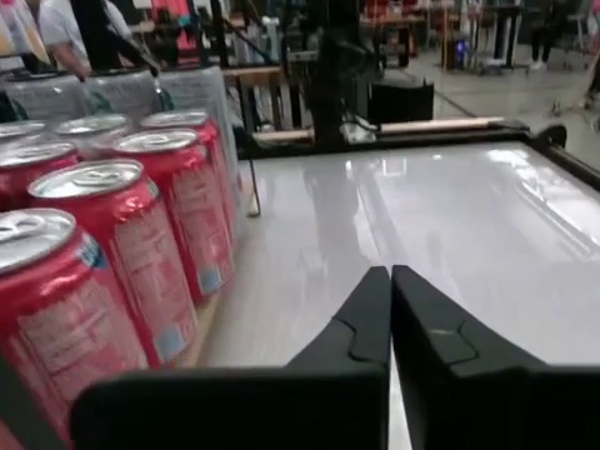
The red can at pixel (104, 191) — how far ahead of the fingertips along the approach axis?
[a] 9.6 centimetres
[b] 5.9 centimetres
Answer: [a]
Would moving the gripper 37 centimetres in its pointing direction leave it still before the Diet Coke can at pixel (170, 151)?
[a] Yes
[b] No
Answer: [b]
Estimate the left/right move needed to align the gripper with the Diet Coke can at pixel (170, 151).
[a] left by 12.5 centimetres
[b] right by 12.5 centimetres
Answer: [a]
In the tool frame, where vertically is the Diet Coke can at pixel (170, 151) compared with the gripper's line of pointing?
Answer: Up by 0.8 centimetres
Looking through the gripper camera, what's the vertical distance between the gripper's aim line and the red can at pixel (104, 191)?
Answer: Up by 0.1 centimetres
